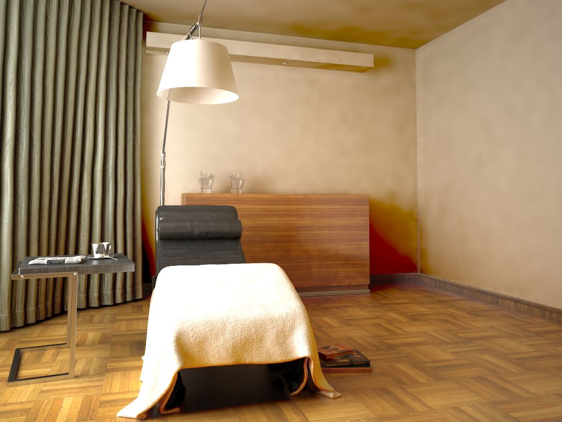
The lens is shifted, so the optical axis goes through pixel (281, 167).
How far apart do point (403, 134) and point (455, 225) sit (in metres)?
1.13

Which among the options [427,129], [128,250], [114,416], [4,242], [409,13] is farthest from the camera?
[427,129]

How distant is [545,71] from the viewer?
3554mm

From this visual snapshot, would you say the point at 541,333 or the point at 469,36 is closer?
the point at 541,333

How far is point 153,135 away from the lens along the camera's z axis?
173 inches

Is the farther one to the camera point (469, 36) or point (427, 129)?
point (427, 129)

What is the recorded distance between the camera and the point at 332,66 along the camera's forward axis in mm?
4809

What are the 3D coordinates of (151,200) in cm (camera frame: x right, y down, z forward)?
(-117, 30, 436)

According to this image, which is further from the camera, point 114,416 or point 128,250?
point 128,250

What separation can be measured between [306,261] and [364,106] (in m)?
1.75

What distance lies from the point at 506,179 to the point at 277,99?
2.17 m

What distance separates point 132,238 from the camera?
3.99 meters

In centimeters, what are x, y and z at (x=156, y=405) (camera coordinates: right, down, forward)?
(-51, 97, 198)

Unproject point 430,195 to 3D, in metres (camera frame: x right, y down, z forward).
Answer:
(1.51, 0.28, 4.91)

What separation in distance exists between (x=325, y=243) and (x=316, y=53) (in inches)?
70.9

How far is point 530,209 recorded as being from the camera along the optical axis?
12.0 feet

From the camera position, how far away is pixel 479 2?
13.1 ft

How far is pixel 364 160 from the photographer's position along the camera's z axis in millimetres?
4974

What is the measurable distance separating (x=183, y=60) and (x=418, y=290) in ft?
10.6

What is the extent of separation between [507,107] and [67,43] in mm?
3456

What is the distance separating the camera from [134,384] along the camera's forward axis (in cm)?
220

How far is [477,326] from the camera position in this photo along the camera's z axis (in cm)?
328

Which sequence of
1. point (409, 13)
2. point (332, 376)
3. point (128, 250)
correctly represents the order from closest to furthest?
point (332, 376) → point (128, 250) → point (409, 13)
